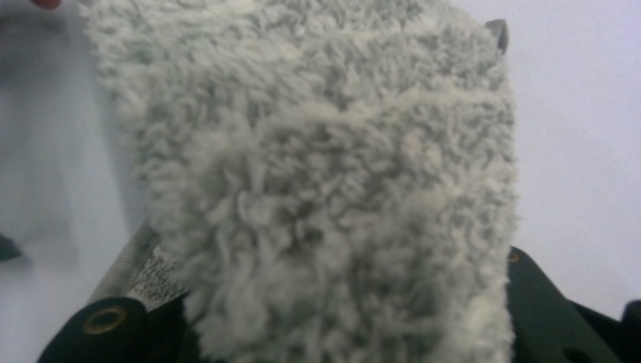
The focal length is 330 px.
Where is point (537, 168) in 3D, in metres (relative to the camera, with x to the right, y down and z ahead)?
(0.100, -0.006, 0.150)

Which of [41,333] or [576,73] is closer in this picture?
[41,333]

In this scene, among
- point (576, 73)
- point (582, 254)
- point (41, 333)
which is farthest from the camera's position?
point (576, 73)

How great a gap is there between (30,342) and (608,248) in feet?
0.699

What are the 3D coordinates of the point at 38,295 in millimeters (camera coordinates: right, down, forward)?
(-94, 38, 109)

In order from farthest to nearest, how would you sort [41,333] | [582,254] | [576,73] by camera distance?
[576,73] → [582,254] → [41,333]

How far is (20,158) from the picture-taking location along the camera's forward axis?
5.13 inches

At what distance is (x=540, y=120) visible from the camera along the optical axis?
16.3 centimetres

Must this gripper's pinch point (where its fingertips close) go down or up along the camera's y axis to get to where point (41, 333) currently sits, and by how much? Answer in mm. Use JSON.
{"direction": "down", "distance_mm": 42}

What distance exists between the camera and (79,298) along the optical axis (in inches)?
4.29

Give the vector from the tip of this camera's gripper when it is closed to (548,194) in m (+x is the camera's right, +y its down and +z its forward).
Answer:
(0.092, -0.001, 0.032)

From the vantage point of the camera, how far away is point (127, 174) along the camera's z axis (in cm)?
13.1

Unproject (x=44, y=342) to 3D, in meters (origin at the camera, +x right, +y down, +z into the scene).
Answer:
(-0.086, 0.051, 0.103)

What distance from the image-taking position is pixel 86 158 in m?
0.133

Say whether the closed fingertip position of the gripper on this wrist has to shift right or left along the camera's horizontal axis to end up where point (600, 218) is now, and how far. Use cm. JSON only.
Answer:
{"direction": "right", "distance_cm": 11.3}

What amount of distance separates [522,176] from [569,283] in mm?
47

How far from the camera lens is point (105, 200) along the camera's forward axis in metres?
0.125

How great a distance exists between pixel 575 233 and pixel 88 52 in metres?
0.235

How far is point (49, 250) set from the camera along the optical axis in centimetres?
11.5

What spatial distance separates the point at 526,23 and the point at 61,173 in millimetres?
255

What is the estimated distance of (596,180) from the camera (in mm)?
150

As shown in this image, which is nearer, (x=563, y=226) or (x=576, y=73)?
(x=563, y=226)

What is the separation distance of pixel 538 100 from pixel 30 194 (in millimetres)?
233

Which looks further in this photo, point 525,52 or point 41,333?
point 525,52

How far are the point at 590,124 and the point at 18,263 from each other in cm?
25.3

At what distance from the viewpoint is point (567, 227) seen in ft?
0.451

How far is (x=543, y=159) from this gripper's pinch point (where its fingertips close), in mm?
105
